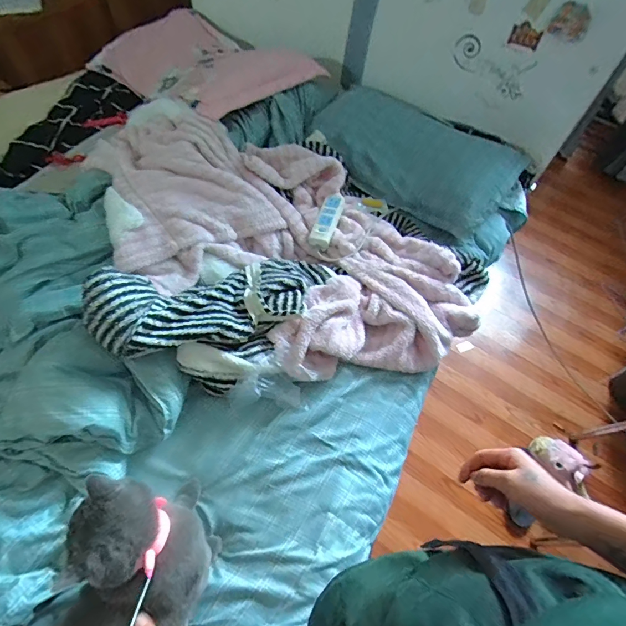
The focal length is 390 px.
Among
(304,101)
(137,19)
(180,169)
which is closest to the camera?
(180,169)

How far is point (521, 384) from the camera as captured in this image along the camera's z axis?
146.7cm

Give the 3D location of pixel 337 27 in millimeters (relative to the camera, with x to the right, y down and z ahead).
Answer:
(78, -918, 1257)

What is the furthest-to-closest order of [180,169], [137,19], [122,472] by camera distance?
[137,19], [180,169], [122,472]

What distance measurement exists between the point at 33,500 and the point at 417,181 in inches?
43.38

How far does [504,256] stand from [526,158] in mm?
695

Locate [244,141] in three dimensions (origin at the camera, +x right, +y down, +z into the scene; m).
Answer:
(-0.193, -0.479, 1.090)

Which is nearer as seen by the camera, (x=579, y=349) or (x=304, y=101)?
(x=304, y=101)

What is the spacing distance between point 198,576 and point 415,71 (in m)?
1.474

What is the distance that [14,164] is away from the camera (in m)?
1.092

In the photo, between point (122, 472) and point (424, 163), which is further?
point (424, 163)

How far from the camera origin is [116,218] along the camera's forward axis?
2.707 ft

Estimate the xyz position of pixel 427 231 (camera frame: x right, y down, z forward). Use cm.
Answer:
(31.9, -22.5, 108.2)

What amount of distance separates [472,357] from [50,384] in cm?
135.3

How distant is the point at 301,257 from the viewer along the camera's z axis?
39.49 inches

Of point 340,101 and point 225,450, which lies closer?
point 225,450

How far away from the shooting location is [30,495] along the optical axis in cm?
68.1

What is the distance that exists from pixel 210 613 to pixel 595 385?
4.955ft

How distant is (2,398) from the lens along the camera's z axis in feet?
2.276

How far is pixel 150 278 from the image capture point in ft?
2.698

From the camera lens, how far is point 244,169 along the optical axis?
38.16 inches

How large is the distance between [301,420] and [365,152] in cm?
76.1

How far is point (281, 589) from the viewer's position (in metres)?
0.642
